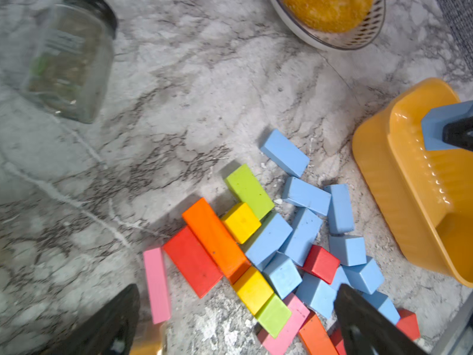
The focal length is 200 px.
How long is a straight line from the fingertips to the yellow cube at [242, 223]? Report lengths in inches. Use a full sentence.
From the end effector fingertips to the yellow cube at [242, 223] it is 4.2in.
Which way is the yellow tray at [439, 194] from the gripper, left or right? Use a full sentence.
The lateral correction needed for the yellow tray is to the right.
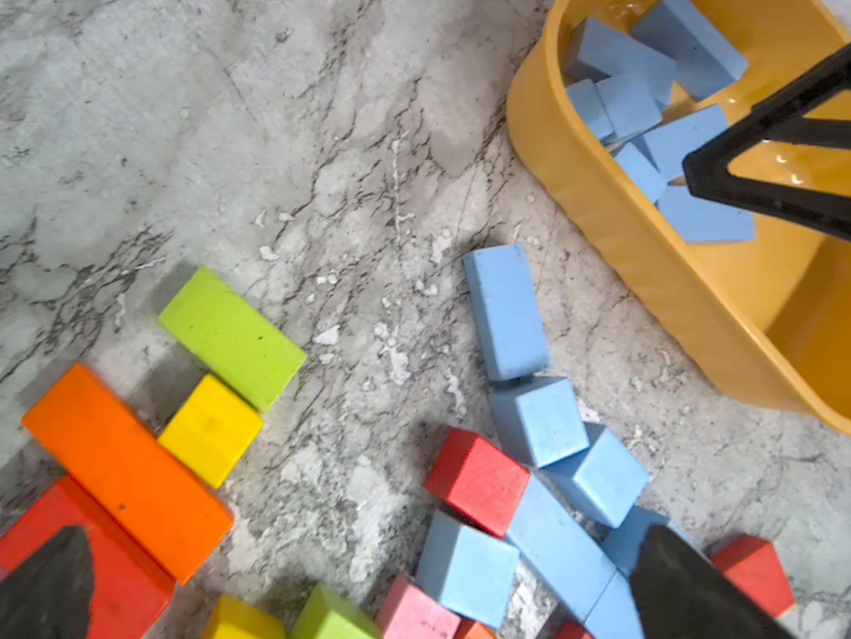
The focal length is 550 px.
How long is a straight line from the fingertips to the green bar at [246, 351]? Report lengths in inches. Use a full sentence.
From the end effector fingertips to the green bar at [246, 351] it is 5.6in.
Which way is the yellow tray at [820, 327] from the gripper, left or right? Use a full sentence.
The lateral correction needed for the yellow tray is to the right.
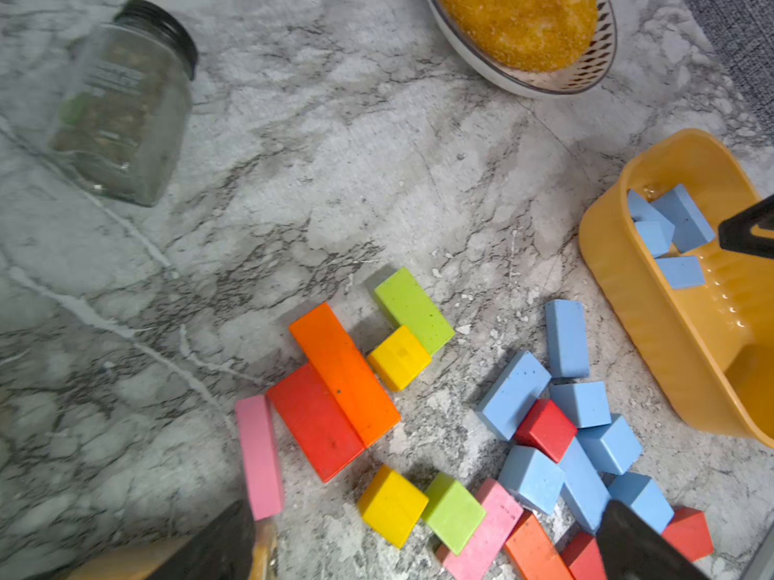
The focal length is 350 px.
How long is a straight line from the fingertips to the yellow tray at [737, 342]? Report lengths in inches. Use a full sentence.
From the end effector fingertips to the yellow tray it is 16.2in.
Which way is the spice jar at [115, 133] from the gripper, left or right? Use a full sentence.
The lateral correction needed for the spice jar is to the left.
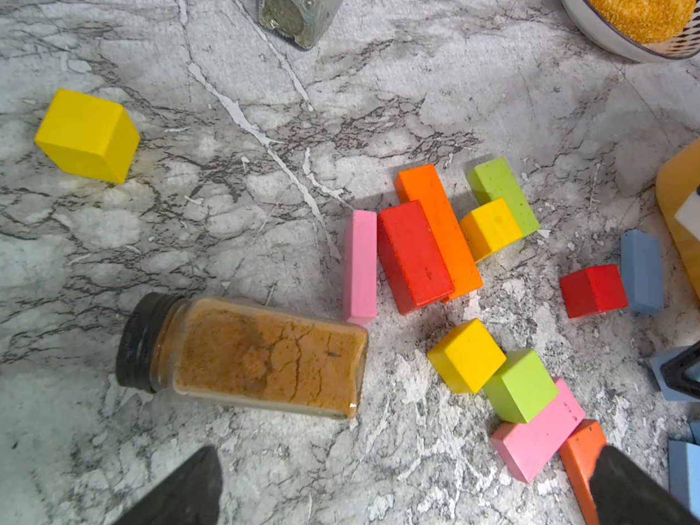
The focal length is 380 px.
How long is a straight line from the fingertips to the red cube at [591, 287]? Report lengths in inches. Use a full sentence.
From the end effector fingertips to the red cube at [591, 287] it is 8.2in.
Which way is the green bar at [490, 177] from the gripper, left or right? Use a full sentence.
The lateral correction needed for the green bar at [490, 177] is to the right.
